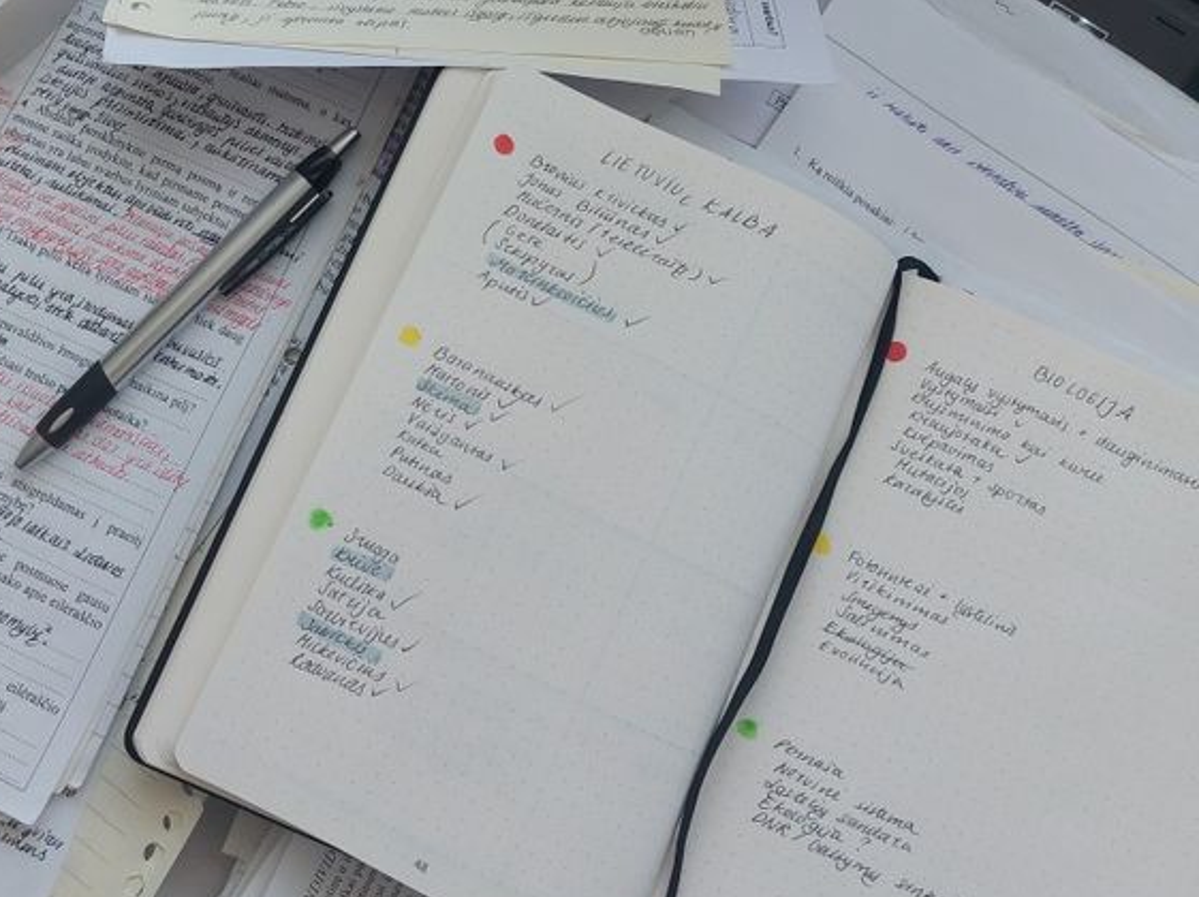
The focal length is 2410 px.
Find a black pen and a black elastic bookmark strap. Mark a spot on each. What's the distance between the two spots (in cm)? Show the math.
Black pen: at (195, 293), depth: about 71.9 cm
Black elastic bookmark strap: at (734, 712), depth: about 67.0 cm
Offset across the image: about 19.2 cm
Depth offset = 71.9 - 67.0 = 4.9 cm
Total distance = sqrt(offset across the image^2 + depth offset^2) = sqrt(19.2^2 + 4.9^2) = 19.8 cm
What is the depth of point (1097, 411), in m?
0.694
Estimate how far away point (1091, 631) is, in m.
0.680
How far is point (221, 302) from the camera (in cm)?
73.1
